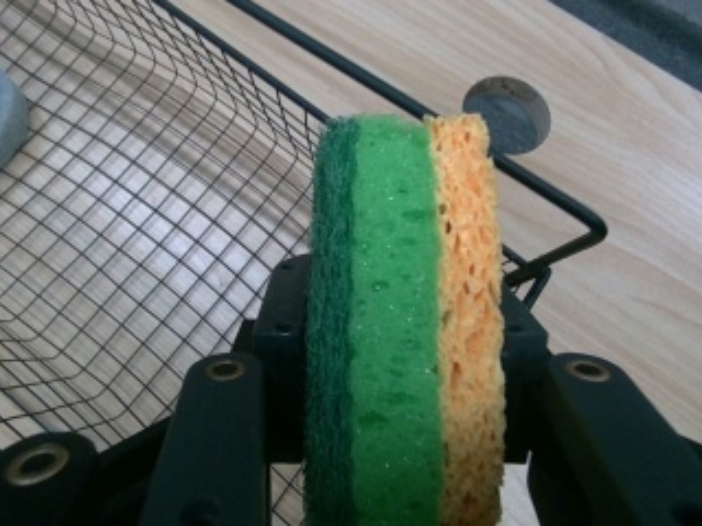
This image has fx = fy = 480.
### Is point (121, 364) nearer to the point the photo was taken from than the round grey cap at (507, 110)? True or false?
true

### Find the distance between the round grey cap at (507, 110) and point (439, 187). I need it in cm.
23.7 centimeters

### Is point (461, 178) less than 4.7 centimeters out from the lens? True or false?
false

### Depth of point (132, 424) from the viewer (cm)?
20.5 centimeters

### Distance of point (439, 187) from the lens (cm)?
6.9 centimeters

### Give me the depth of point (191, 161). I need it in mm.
240 millimeters

